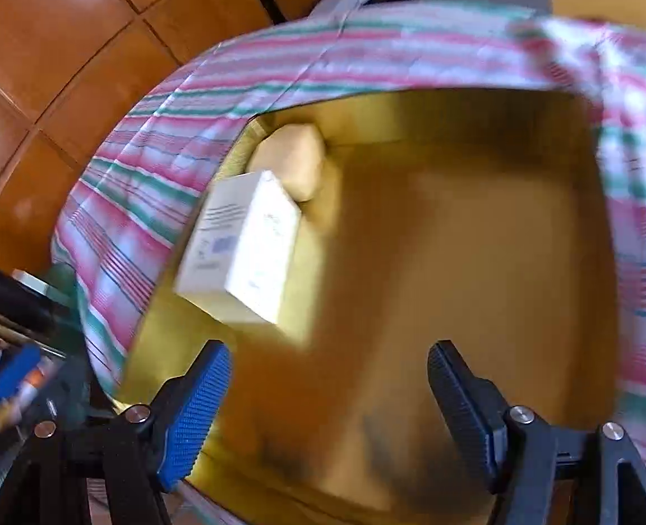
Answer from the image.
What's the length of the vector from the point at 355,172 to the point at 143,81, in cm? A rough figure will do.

77 cm

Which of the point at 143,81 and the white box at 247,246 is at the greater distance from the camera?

the point at 143,81

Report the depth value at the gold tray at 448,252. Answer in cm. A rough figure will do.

21 cm

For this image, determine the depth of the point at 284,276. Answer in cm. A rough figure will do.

25 cm

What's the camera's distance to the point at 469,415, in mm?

75 mm

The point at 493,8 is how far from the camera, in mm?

294 mm

